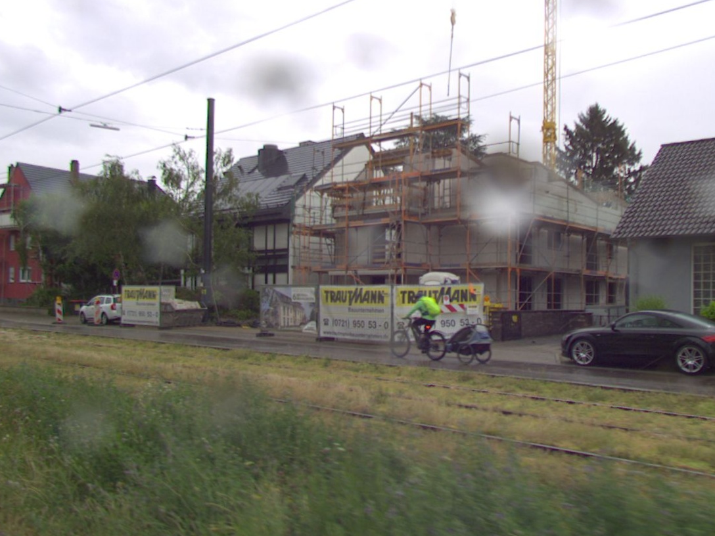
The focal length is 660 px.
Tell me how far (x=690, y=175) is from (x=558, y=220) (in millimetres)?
5654

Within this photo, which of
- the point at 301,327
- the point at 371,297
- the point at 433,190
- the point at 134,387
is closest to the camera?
the point at 134,387

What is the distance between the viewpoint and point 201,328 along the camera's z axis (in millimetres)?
31501

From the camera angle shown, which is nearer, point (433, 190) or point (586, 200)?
point (433, 190)

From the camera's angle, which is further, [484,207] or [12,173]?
[12,173]

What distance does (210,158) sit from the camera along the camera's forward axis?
33.6 meters

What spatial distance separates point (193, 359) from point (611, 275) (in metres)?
25.5

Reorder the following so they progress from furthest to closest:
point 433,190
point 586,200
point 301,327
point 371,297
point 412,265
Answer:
point 586,200 → point 433,190 → point 412,265 → point 301,327 → point 371,297

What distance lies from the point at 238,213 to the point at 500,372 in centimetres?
2881

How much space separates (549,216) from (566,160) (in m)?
42.8

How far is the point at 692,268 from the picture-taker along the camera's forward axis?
72.9 feet

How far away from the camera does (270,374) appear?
1245 cm

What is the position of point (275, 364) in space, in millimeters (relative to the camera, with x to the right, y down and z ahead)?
(-1826, 2098, 14741)

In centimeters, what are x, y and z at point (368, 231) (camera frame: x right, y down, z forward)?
(58, -180, 3368)

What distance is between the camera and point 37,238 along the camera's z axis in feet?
175

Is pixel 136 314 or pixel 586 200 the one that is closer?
pixel 136 314

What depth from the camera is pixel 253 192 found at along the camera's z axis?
35762 millimetres

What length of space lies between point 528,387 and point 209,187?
25.8m

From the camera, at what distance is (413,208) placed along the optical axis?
3027 cm

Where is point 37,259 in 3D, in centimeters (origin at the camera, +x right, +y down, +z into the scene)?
(-2504, -61, 5306)

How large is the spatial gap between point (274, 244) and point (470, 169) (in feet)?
47.6

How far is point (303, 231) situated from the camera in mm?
32480

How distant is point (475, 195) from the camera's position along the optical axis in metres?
29.1
